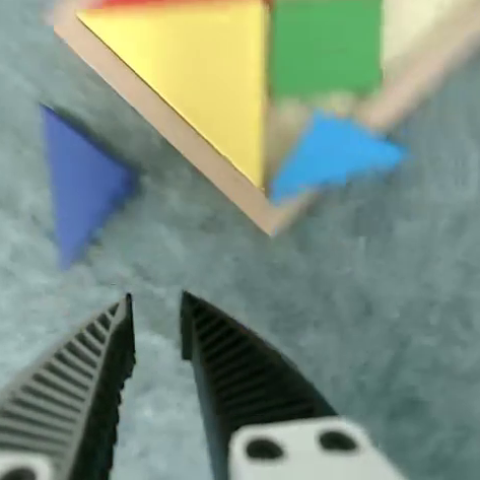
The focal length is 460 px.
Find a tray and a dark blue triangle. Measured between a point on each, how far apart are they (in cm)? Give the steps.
Tray: at (160, 115), depth ≈ 17.1 cm
Dark blue triangle: at (81, 181), depth ≈ 17.6 cm
Offset in the image plane ≈ 3.9 cm
Depth offset = 17.6 − 17.1 = 0.5 cm
Total distance = √(offset in the image plane² + depth offset²) = √(3.9² + 0.5²) = 3.9 cm
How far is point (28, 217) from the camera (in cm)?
18.7
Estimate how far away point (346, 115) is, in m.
0.162
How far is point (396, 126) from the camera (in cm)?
15.9
